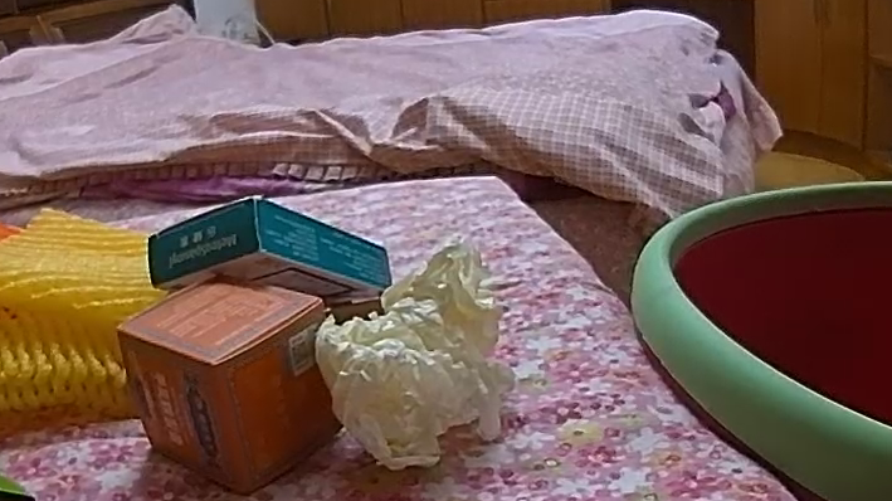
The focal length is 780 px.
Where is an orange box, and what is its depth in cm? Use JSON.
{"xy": [232, 398], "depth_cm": 20.4}
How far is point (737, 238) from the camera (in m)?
0.338
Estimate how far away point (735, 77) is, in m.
1.771
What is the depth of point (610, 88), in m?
0.794
